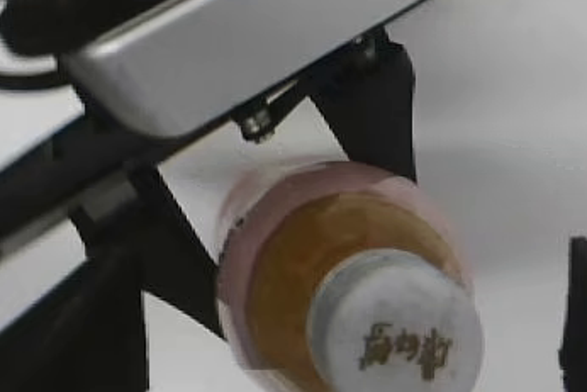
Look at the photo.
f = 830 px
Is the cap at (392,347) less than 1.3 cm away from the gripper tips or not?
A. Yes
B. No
B
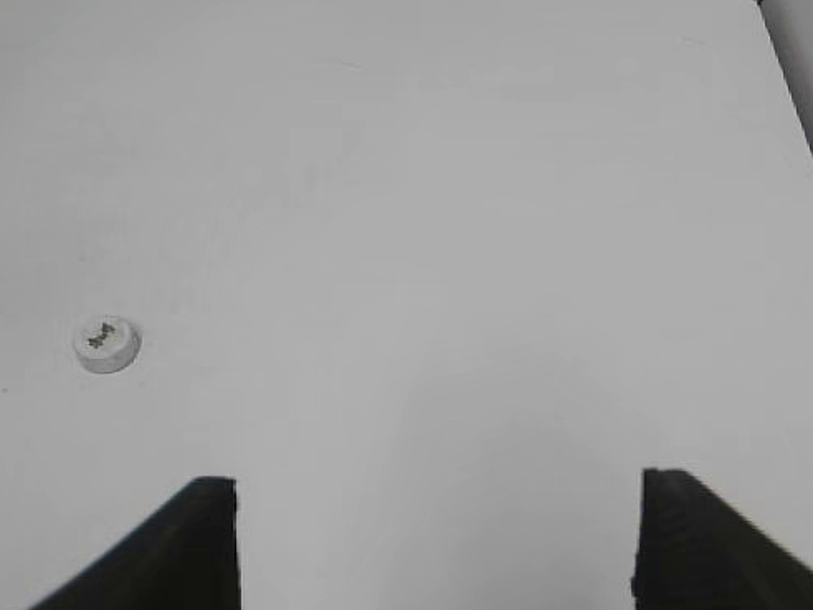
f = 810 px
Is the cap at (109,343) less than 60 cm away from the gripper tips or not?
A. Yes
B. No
A
